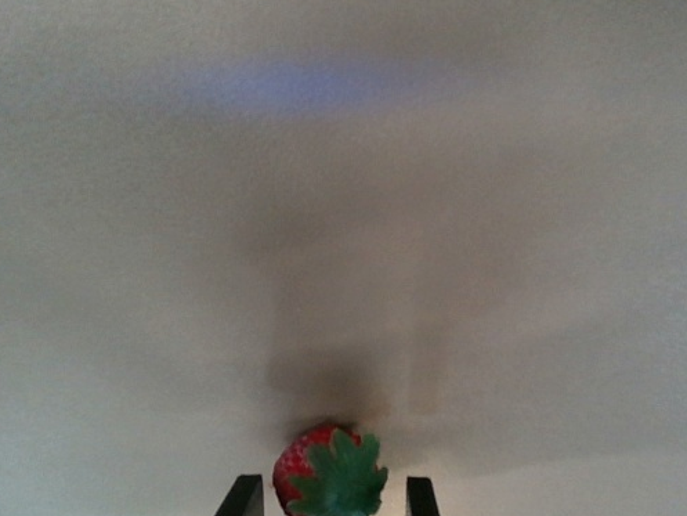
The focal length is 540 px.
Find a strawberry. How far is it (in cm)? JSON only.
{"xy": [331, 482], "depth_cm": 14.4}
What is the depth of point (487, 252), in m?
0.118
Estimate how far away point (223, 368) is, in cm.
14.7
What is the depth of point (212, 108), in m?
0.100
